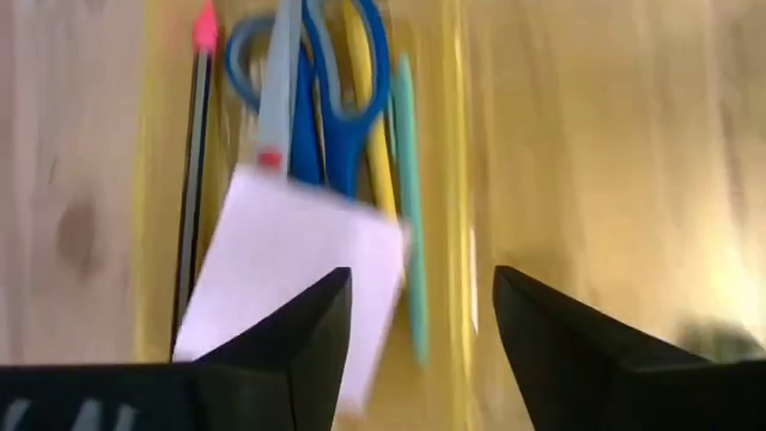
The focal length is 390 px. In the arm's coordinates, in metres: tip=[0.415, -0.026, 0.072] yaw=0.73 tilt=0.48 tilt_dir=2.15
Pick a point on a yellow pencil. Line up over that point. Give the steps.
Yellow pencil: pixel (377, 151)
Spot straight below the gripper: (400, 271)
Gap right in the image ≈ -0.012 m
Gap up in the image ≈ 0.055 m
Image right, in the arm's axes = (cos(yaw), sin(yaw)) = (cos(0.73), sin(0.73)) = (0.745, 0.667)
Image up, in the arm's axes = (-sin(yaw), cos(yaw)) = (-0.667, 0.745)
Move = gap right × image right + gap up × image up = -0.012 × (0.745, 0.667) + 0.055 × (-0.667, 0.745) = (-0.046, 0.033) m
New position = tip + move = (0.415, -0.026) + (-0.046, 0.033) = (0.369, 0.007) m
Distance to move = √((-0.046)² + 0.033²) = 0.057 m
Lined up already (within 0.02 m)? 0.057 ≥ 0.02, so no
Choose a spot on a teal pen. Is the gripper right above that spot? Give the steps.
Teal pen: pixel (411, 205)
Spot straight below the gripper: (400, 271)
Gap right in the image ≈ 0.004 m
Gap up in the image ≈ 0.031 m
Image right, in the arm's axes = (cos(yaw), sin(yaw)) = (cos(0.73), sin(0.73)) = (0.745, 0.667)
Image up, in the arm's axes = (-sin(yaw), cos(yaw)) = (-0.667, 0.745)
Move = gap right × image right + gap up × image up = 0.004 × (0.745, 0.667) + 0.031 × (-0.667, 0.745) = (-0.018, 0.026) m
New position = tip + move = (0.415, -0.026) + (-0.018, 0.026) = (0.397, 0.000) m
Distance to move = √((-0.018)² + 0.026²) = 0.032 m
Lined up (within 0.02 m)? 0.032 ≥ 0.02, so no
